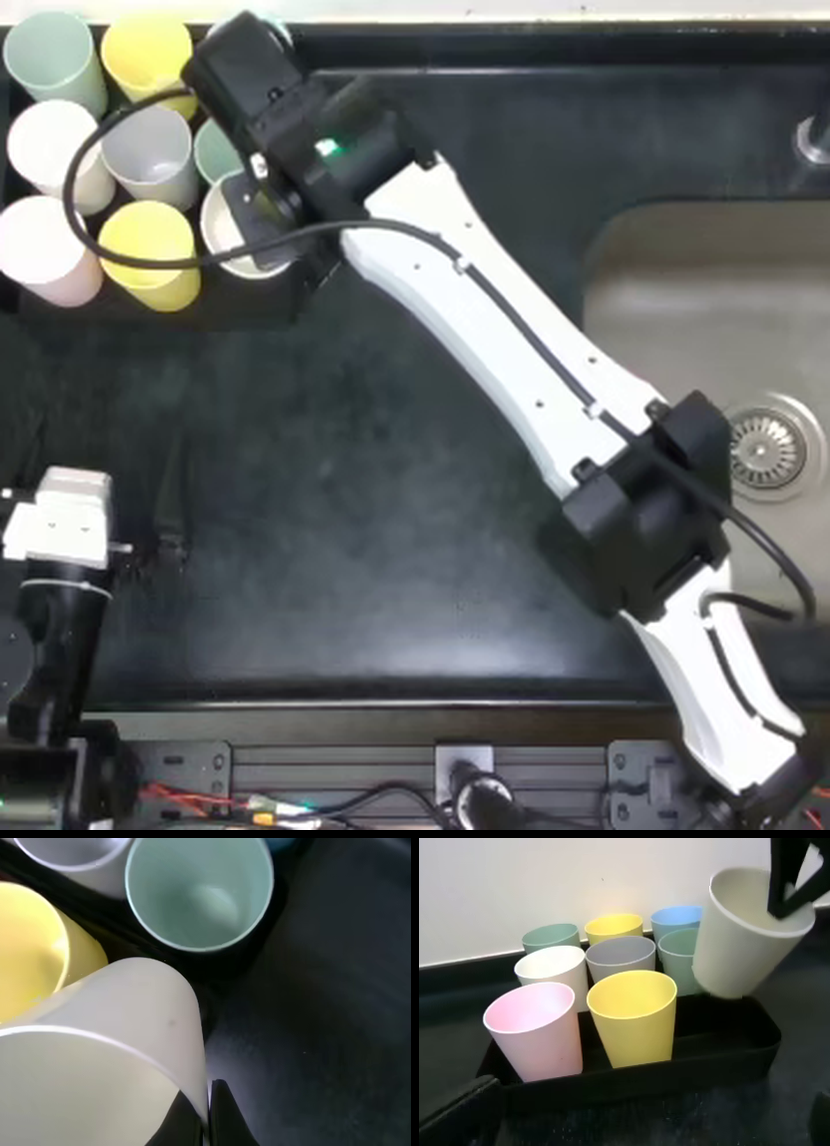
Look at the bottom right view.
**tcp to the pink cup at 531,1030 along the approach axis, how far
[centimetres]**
12.6

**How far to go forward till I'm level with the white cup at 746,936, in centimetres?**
13.7

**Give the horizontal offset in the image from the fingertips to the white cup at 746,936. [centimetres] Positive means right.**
+5.9

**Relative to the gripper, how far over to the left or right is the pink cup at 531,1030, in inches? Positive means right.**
-3.5

